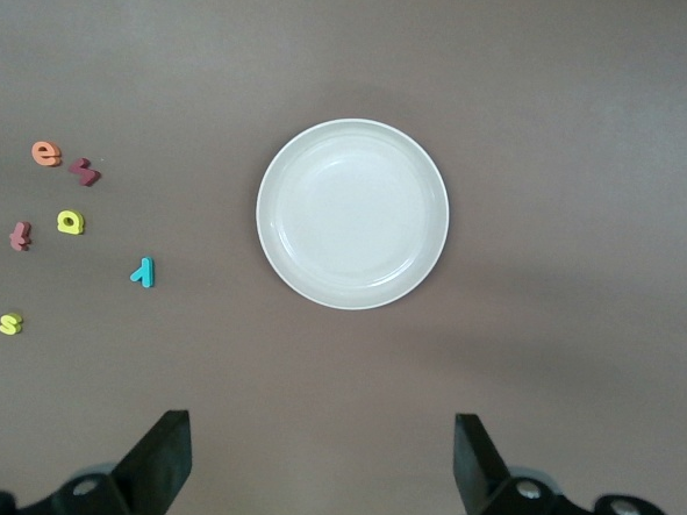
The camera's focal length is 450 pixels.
The depth at the surface at (323, 344) is 0.525 m.
The photo places the surface at (401, 387) at a depth of 0.530 m.
From the viewpoint of this photo, the surface at (167, 190) is 0.495 m away.
The z-distance from the camera to the surface at (460, 486) is 0.139 m.
Between the surface at (460, 486) and the surface at (248, 376), the distance is 0.437 m.
